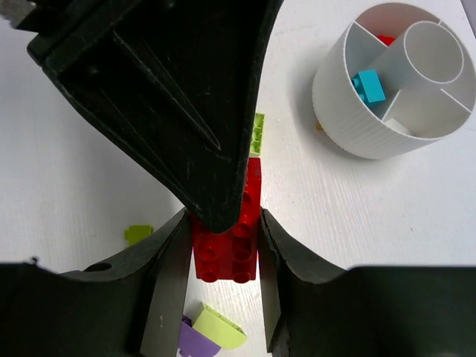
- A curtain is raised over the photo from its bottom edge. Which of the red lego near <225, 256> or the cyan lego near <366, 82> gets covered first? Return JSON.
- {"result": "the red lego"}
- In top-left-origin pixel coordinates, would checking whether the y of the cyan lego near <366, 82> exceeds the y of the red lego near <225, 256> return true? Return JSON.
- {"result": "no"}
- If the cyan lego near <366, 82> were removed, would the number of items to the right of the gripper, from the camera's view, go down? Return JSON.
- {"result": "yes"}
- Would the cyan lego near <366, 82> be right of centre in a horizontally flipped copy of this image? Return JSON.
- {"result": "no"}
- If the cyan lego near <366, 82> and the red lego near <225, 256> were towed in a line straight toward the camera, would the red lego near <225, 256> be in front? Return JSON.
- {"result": "yes"}
